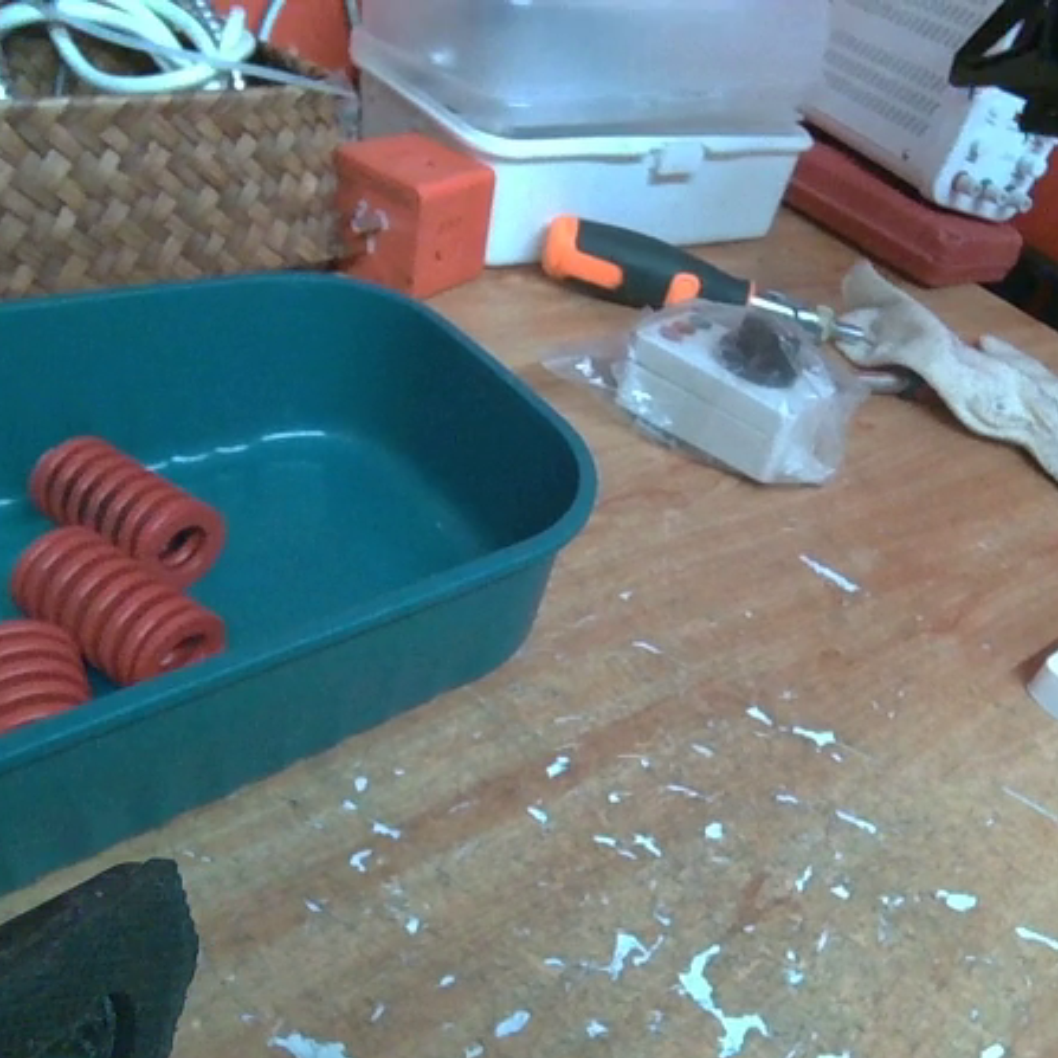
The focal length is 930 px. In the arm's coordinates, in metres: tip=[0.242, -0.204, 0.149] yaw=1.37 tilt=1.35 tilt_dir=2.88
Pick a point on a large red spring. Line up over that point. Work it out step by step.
Large red spring: at (84, 484)
Where the gripper would land: below the picture
Offset right in the picture ~ -0.146 m
Offset up in the picture ~ 0.177 m
Picture right, in the arm's axes = (cos(yaw), sin(yaw)) = (cos(1.37), sin(1.37)) = (0.199, 0.980)
Picture up, in the arm's axes = (-sin(yaw), cos(yaw)) = (-0.980, 0.199)
Move = offset right * picture right + offset up * picture up = -0.146 * (0.199, 0.980) + 0.177 * (-0.980, 0.199) = (-0.203, -0.108) m
New position = tip + move = (0.242, -0.204) + (-0.203, -0.108) = (0.039, -0.312) m
Length of the move = sqrt((-0.203)**2 + (-0.108)**2) = 0.230 m
Lined up already (within 0.02 m)? 0.230 >= 0.02, so no
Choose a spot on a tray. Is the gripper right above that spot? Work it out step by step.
Tray: at (401, 495)
Where the gripper would land: below the picture
Offset right in the picture ~ -0.060 m
Offset up in the picture ~ 0.232 m
Picture right, in the arm's axes = (cos(yaw), sin(yaw)) = (cos(1.37), sin(1.37)) = (0.199, 0.980)
Picture up, in the arm's axes = (-sin(yaw), cos(yaw)) = (-0.980, 0.199)
Move = offset right * picture right + offset up * picture up = -0.060 * (0.199, 0.980) + 0.232 * (-0.980, 0.199) = (-0.239, -0.013) m
New position = tip + move = (0.242, -0.204) + (-0.239, -0.013) = (0.003, -0.217) m
Length of the move = sqrt((-0.239)**2 + (-0.013)**2) = 0.239 m
Lined up (within 0.02 m)? 0.239 >= 0.02, so no
